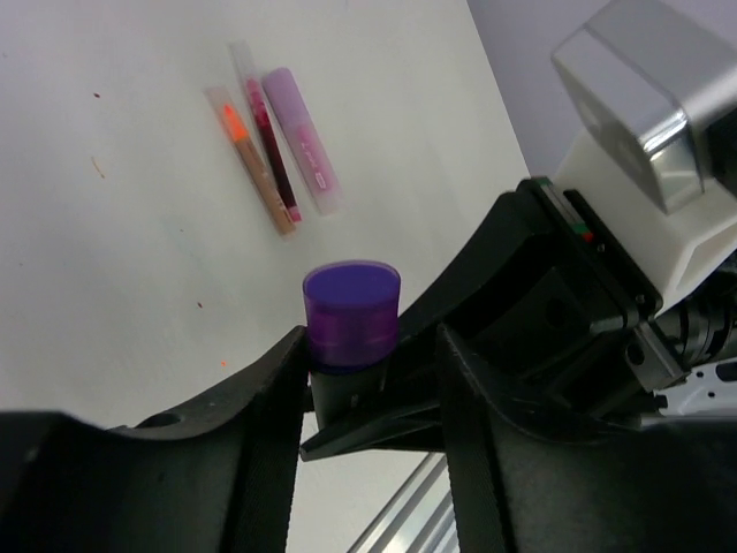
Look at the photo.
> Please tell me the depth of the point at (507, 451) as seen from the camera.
approx. 0.066 meters
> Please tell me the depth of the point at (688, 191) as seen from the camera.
approx. 0.107 meters
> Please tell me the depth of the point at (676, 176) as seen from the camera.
approx. 0.102 meters
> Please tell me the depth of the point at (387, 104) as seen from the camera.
approx. 0.464 meters
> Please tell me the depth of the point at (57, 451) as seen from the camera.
approx. 0.038 meters
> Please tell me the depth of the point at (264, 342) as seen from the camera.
approx. 0.312 meters
